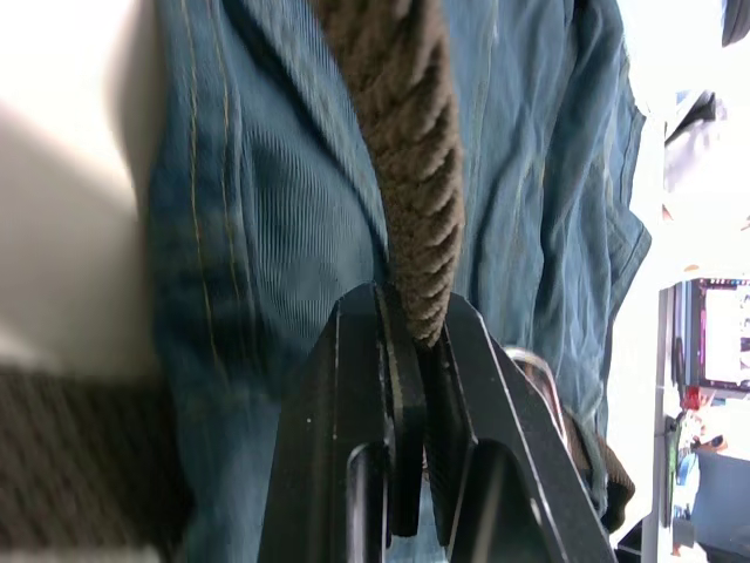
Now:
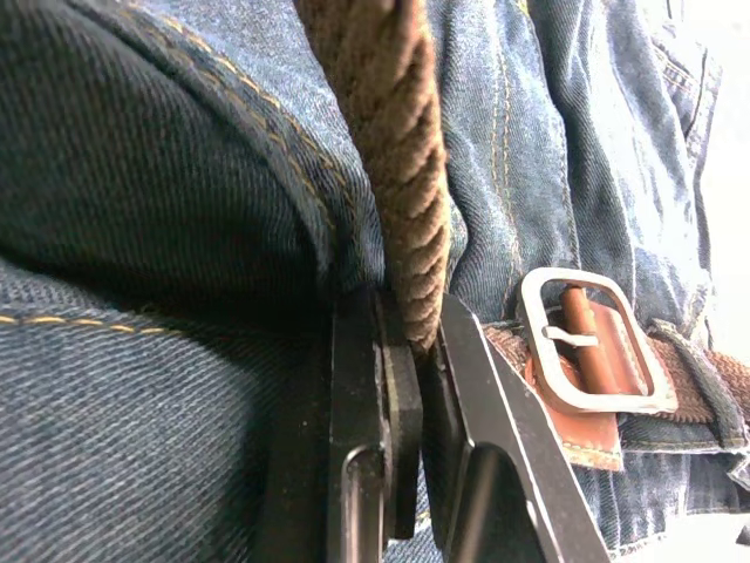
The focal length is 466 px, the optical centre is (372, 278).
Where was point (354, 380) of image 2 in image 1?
on the gripper
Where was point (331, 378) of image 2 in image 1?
on the gripper
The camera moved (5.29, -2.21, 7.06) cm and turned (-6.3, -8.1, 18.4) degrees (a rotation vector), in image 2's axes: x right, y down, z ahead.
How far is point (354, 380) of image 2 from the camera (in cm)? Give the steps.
Match in image 1: it moves with the camera, so can't triangulate
Depth ≈ 6.2 cm
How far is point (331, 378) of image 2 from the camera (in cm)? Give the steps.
Match in image 1: it moves with the camera, so can't triangulate
Depth ≈ 6.4 cm
